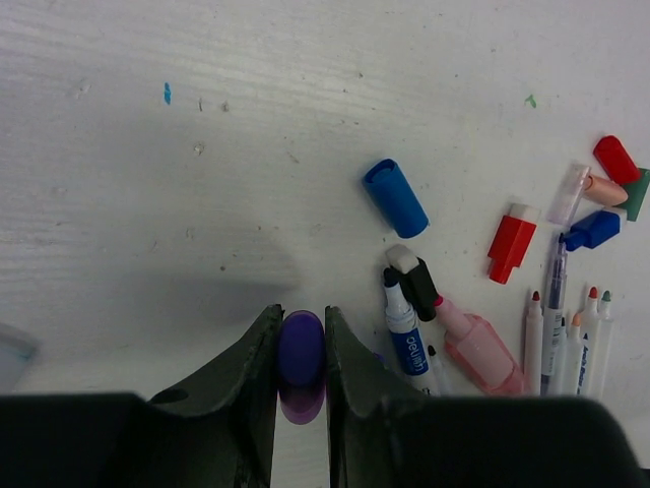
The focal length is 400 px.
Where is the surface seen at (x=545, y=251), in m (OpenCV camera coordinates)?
(0.121, 0.003, 0.222)

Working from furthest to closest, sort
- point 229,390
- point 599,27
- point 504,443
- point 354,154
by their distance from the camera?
point 599,27 > point 354,154 > point 229,390 > point 504,443

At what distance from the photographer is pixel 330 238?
0.17 m

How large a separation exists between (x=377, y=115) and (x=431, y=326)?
0.11 m

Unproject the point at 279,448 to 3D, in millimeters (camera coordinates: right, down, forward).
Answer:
(-25, 98, 191)

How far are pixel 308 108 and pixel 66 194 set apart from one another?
86 mm

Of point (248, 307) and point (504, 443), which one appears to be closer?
point (504, 443)

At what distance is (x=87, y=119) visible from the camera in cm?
12.1

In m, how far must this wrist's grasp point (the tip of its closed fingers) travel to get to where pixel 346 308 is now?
0.04

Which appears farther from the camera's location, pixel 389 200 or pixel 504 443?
pixel 389 200

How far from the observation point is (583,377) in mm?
265

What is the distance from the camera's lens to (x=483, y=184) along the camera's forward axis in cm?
18.9

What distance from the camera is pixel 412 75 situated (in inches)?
6.21

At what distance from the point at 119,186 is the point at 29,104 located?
32mm

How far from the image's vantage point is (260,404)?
7.4cm

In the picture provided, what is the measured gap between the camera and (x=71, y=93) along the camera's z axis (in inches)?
4.60

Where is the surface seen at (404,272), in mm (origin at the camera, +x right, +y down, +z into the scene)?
(32, 11, 173)

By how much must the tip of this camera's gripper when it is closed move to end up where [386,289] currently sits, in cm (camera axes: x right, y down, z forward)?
(3.3, -0.6, 2.8)

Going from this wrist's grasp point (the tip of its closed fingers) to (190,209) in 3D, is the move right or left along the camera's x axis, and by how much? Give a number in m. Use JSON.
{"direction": "left", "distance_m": 0.042}

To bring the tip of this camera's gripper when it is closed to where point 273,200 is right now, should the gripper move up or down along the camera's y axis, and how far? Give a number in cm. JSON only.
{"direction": "up", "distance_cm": 4.2}

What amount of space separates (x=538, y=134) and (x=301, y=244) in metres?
0.13

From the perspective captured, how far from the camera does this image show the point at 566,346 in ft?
0.82

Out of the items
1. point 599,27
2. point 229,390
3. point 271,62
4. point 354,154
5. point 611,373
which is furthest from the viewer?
point 611,373

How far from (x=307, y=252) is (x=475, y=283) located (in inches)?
3.85

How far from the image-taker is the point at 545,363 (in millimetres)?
247

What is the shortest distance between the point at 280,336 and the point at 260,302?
4.2cm
